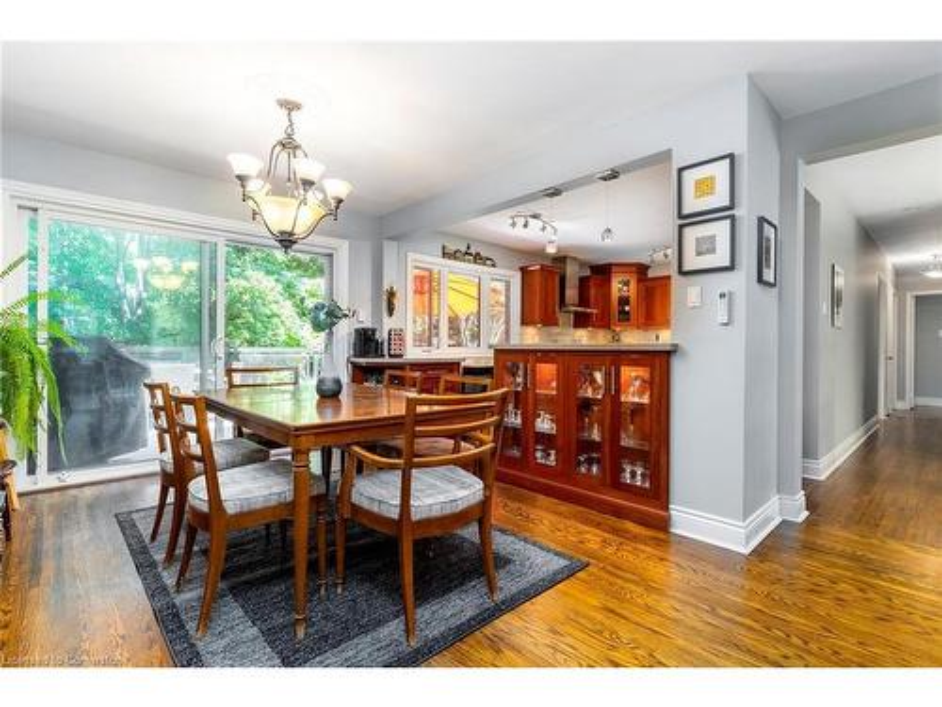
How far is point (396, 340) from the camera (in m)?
4.867
